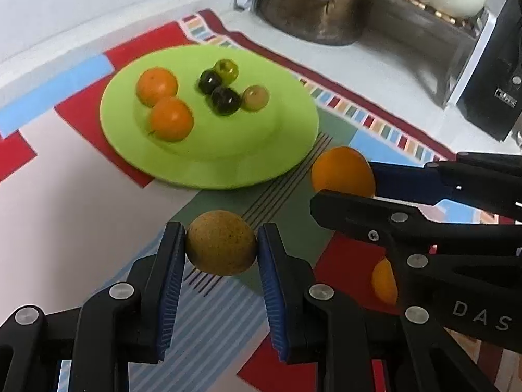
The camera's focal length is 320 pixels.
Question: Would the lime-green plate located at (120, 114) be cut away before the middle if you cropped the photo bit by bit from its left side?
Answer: yes

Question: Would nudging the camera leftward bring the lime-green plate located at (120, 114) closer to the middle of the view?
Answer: yes

